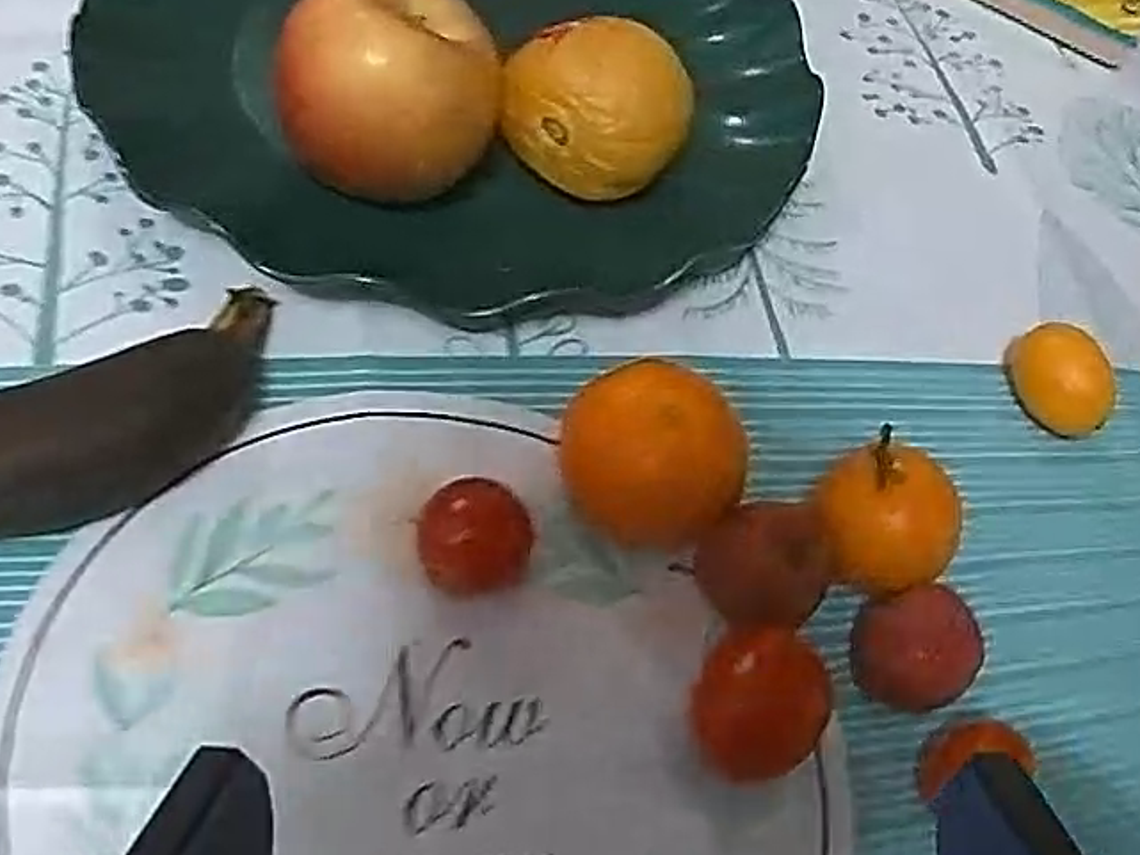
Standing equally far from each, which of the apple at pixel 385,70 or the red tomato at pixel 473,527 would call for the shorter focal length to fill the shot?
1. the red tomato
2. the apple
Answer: 2
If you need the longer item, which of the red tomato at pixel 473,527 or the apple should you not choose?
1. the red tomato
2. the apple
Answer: 1
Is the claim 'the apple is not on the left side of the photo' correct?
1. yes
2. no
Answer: 2
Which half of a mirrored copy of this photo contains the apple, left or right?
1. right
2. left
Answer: 1
